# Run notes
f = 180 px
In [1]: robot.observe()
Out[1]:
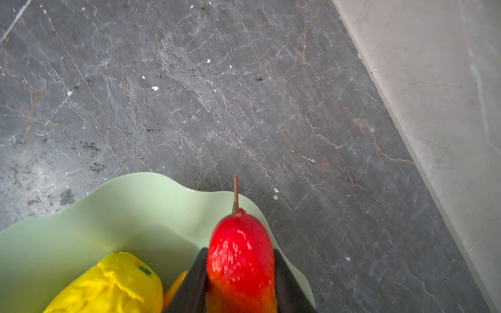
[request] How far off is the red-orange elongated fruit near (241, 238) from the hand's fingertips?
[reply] From the fingertips, the distance to the red-orange elongated fruit near (241, 238) comes to 2.9 cm.
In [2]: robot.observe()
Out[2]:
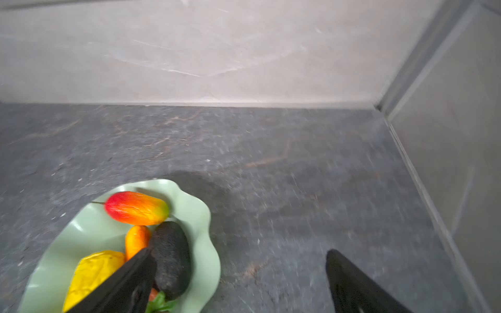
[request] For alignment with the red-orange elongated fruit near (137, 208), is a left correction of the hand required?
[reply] Yes
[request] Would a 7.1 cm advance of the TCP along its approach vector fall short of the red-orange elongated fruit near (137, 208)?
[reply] Yes
